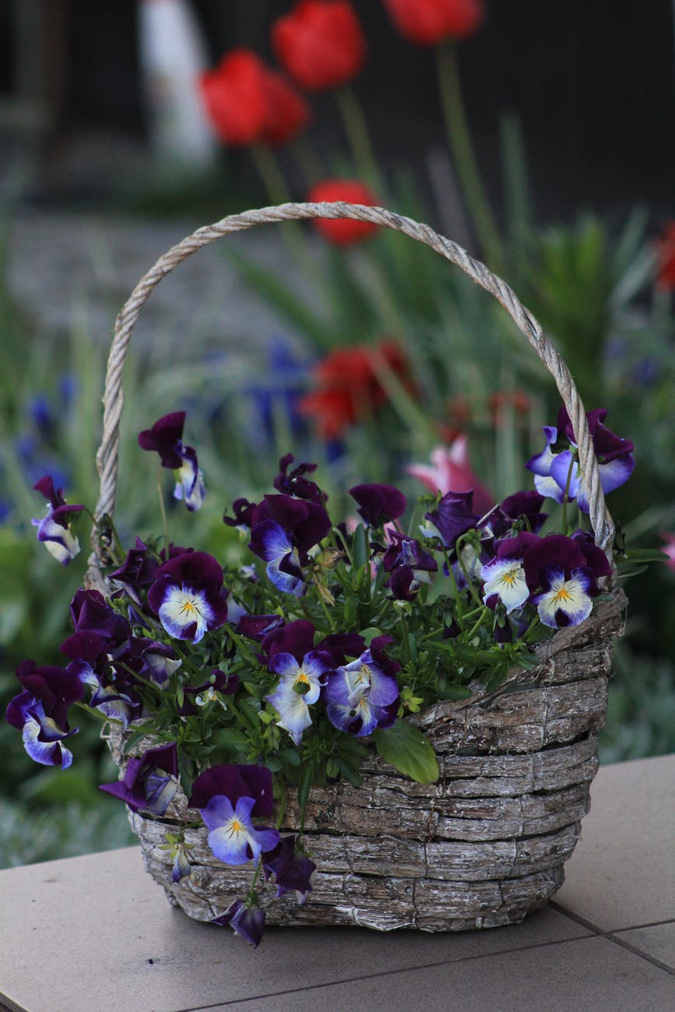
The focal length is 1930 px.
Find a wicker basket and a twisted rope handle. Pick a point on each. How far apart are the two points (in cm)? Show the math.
Wicker basket: at (472, 739), depth ≈ 93.0 cm
Twisted rope handle: at (356, 215), depth ≈ 94.1 cm
Difference across the image ≈ 26.1 cm
Depth difference = 94.1 - 93.0 = 1.1 cm
Distance = √(difference across the image² + depth difference²) = √(26.1² + 1.1²) = 26.1 cm
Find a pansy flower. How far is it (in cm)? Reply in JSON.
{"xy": [567, 465], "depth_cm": 95.4}
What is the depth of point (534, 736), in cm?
93.5
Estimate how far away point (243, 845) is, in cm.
88.0
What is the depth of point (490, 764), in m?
0.935
